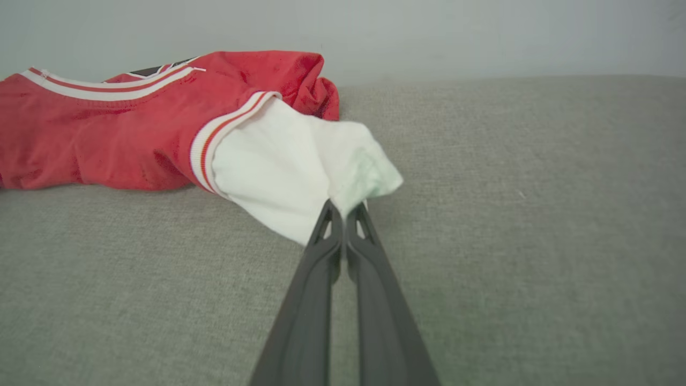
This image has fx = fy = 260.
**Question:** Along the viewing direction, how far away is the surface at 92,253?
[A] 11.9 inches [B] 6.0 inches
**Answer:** B

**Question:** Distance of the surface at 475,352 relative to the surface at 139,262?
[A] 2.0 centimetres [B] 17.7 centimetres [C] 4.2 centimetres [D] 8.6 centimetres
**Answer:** B

